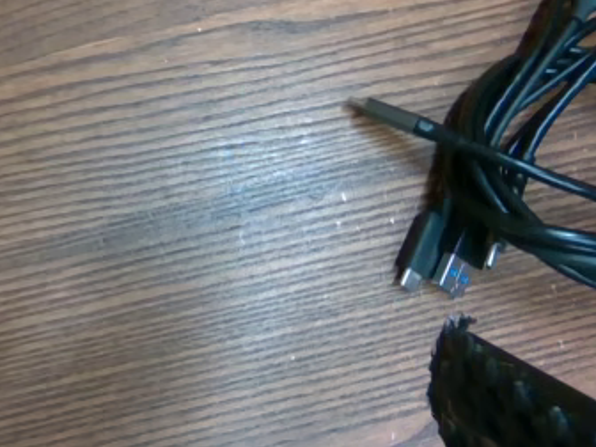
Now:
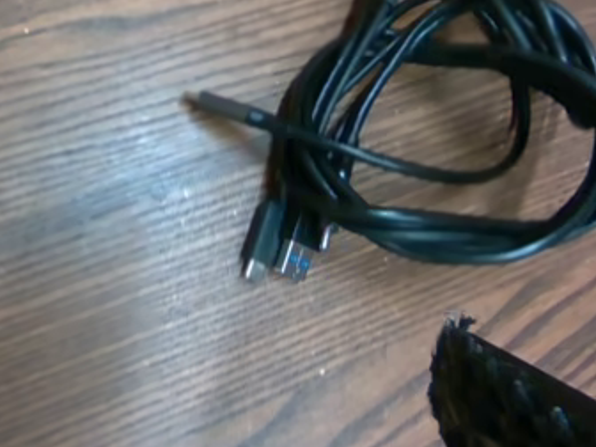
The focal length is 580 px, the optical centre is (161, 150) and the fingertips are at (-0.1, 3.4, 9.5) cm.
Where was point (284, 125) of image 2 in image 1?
[455, 136]
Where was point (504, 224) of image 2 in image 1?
out of view
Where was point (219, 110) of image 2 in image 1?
[384, 118]
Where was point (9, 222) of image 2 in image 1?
[172, 207]
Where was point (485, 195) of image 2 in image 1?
out of view
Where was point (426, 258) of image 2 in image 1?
out of view
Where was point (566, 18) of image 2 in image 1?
out of view
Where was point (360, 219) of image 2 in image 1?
[534, 237]
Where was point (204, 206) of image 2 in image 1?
[361, 211]
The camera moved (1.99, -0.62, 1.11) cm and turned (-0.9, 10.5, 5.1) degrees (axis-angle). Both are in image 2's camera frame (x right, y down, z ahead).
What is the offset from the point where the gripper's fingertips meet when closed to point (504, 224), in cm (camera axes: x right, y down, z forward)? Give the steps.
In image 1: out of view, so can't triangulate
Estimated depth ~ 18.0 cm
Right of the camera ~ 10.8 cm
Down from the camera ~ 2.3 cm
Offset = (right, down, depth) - fingertips = (10.8, 2.3, 18.0) - (-0.1, 3.4, 9.5) = (10.9, -1.1, 8.5) cm
Between the fingers? no
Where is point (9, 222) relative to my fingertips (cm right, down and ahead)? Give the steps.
In image 1: (172, 207)
Lens distortion: small
With the camera's turn undone = (172, 207) rotated by (0.9, -10.5, -5.1) degrees = (70, 202)
Shift in x = 70 - 9 = 61 px
Pixels from centre = 70 - 161 = -91 px
Depth = (focal length * move right - pixels from centre * move ahead) / shift = (580 * 1.99 - (-91) * 1.11) / 61 = (1154.2 - (-101.01)) / 61 = 1255.21 / 61 = 20.6 cm
Right of the camera = (x - centre x) * depth / focal length = (9 - 161) * 20.6 / 580 = -5.4 cm
Down from the camera = (y - centre y) * depth / focal length = (222 - 150) * 20.6 / 580 = 2.6 cm
Offset = (right, down, depth) - fingertips = (-5.4, 2.6, 20.6) - (-0.1, 3.4, 9.5) = (-5.3, -0.8, 11.1) cm
Between the fingers? no
